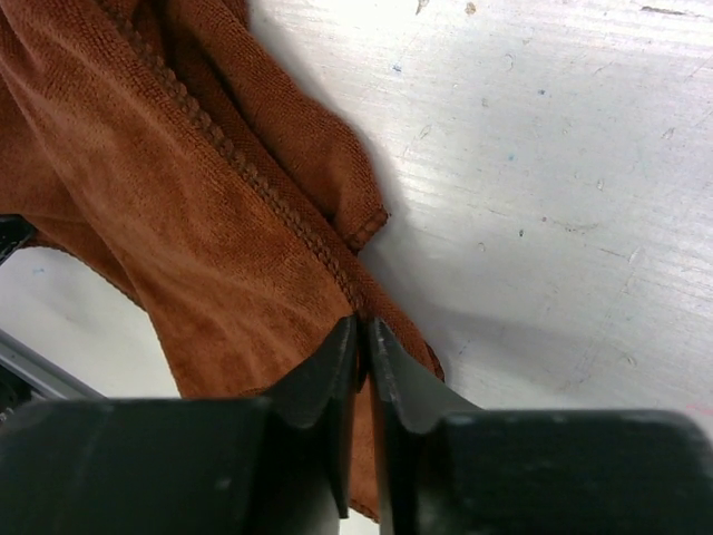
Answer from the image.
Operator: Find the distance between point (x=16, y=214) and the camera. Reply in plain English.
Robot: Estimated at 21.4 cm.
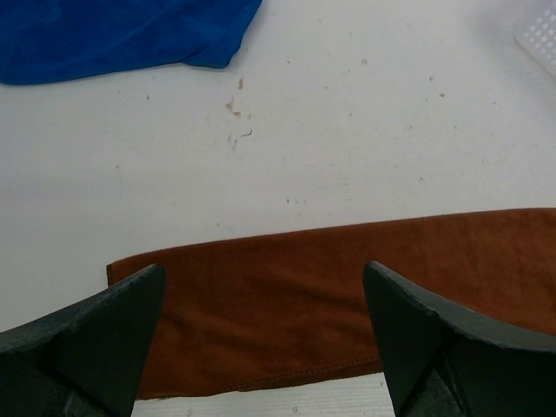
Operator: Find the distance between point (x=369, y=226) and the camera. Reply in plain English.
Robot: Estimated at 36.2 cm.
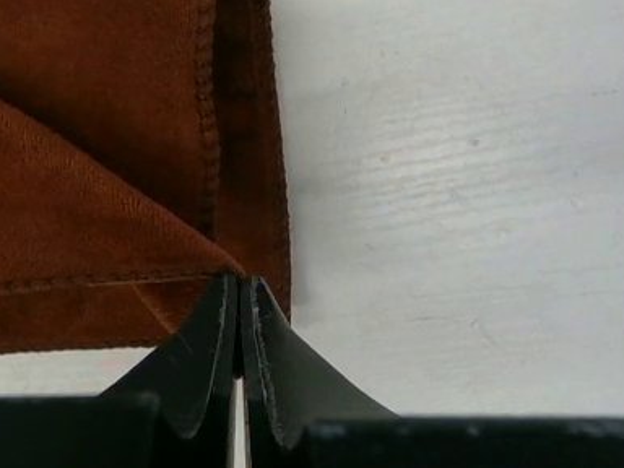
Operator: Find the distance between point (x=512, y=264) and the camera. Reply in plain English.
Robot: Estimated at 22.0 cm.
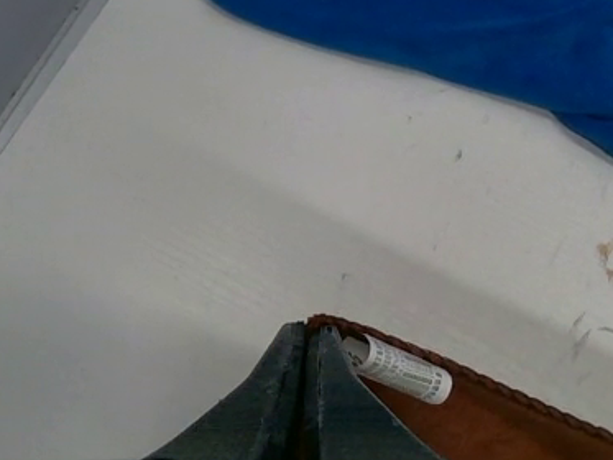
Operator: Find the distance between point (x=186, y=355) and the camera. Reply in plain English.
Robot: Estimated at 30.5 cm.
